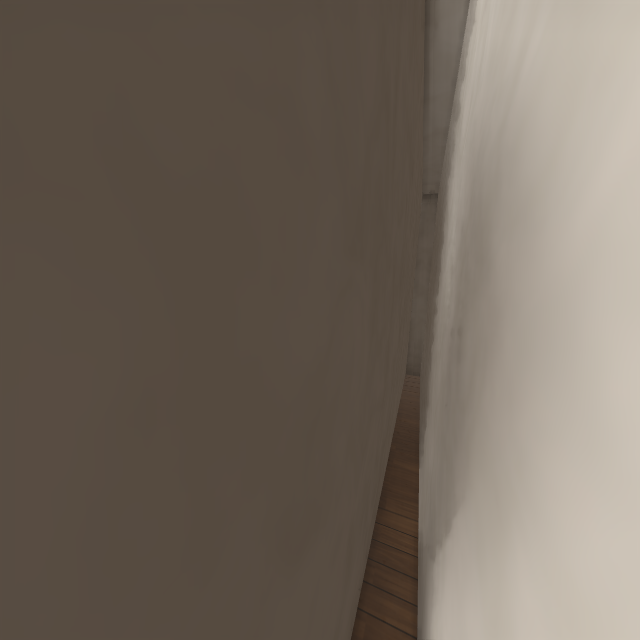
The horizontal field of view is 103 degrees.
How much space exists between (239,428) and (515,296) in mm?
428

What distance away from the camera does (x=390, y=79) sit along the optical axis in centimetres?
87.4

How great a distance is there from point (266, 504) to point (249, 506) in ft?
0.15

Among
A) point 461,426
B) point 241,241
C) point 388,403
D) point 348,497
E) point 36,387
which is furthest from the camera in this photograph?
point 388,403

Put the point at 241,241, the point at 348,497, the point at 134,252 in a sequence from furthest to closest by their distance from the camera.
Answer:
the point at 348,497
the point at 241,241
the point at 134,252

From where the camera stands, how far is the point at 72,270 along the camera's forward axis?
12.9 centimetres

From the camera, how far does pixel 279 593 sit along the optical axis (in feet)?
1.31

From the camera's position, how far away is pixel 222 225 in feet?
0.72

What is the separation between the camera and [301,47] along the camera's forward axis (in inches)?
12.36

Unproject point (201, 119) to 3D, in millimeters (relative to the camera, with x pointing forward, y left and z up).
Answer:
(191, 90, 152)

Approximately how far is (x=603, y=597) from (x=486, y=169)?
2.712ft

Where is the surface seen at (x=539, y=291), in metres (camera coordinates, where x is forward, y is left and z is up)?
(0.306, -0.268, 0.035)

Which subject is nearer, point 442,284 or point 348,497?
point 348,497

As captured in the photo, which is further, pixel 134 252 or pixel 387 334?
pixel 387 334

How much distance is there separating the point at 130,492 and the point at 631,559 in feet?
1.04

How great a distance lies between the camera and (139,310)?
16.1 centimetres

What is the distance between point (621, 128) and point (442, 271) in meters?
1.86

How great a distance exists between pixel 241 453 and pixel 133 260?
8.68 inches

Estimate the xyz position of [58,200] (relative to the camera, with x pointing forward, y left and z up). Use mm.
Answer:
(121, 126, 58)

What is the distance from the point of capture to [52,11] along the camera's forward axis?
114mm

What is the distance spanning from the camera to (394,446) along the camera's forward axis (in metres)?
2.82

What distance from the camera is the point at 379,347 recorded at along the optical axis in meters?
1.23

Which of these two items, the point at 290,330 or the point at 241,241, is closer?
the point at 241,241
